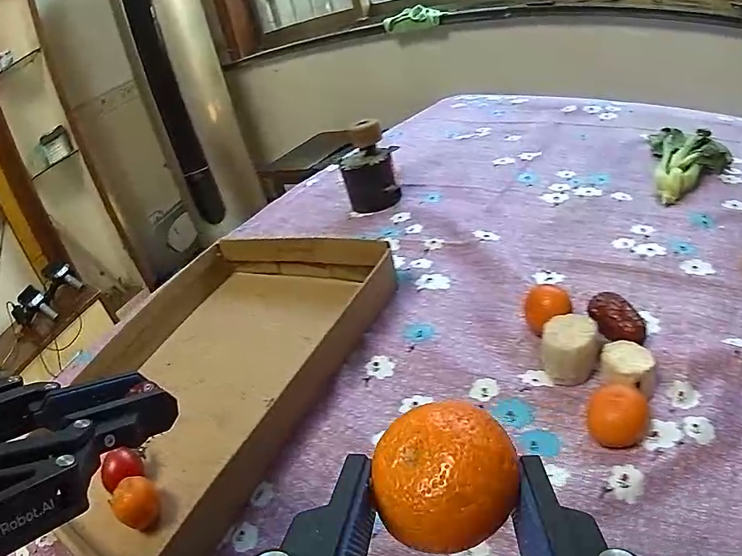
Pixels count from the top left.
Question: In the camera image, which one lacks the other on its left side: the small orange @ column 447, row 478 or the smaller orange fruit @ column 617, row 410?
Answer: the small orange

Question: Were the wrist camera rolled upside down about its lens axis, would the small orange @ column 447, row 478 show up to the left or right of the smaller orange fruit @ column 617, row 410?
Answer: right

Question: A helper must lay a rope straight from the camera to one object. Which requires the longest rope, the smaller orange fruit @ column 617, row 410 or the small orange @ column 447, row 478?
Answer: the smaller orange fruit

